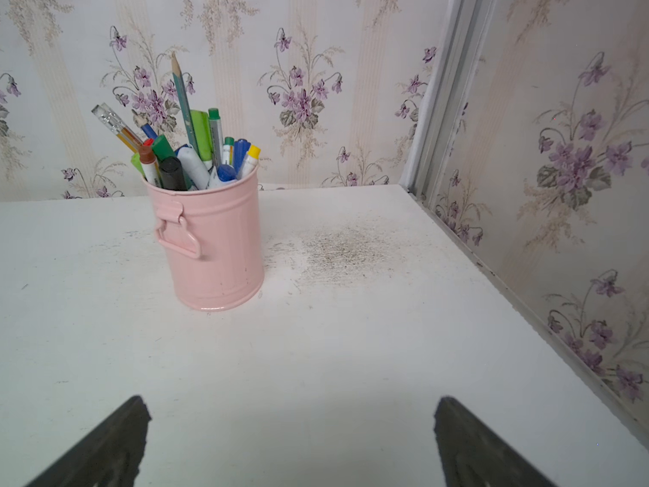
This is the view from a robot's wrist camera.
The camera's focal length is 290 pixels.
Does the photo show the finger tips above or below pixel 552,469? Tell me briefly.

The finger tips appear above pixel 552,469 in the photo.

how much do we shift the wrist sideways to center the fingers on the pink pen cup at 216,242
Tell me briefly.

About 2.2 inches left, I think.

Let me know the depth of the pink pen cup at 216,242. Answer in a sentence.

I'd say 9.2 inches.

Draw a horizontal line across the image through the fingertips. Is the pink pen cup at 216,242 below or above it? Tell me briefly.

In the image, the pink pen cup at 216,242 is above the fingertips.

